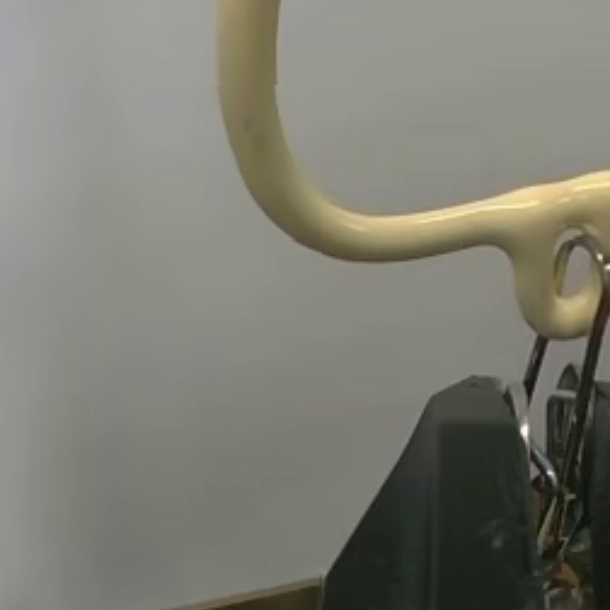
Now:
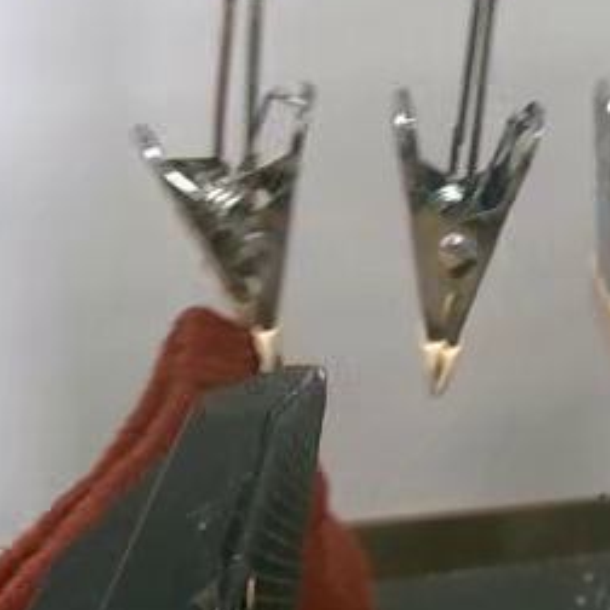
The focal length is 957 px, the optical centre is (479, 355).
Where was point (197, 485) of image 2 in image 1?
on the gripper
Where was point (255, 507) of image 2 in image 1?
on the gripper
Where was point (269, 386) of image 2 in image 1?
on the gripper
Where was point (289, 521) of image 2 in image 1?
on the gripper
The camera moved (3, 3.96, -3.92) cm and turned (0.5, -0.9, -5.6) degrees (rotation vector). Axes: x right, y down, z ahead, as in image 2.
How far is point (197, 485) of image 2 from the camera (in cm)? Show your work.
In image 1: it moves with the camera, so can't triangulate
Depth by eye ≈ 7.3 cm
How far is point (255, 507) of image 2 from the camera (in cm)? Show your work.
In image 1: it moves with the camera, so can't triangulate
Depth by eye ≈ 7.2 cm
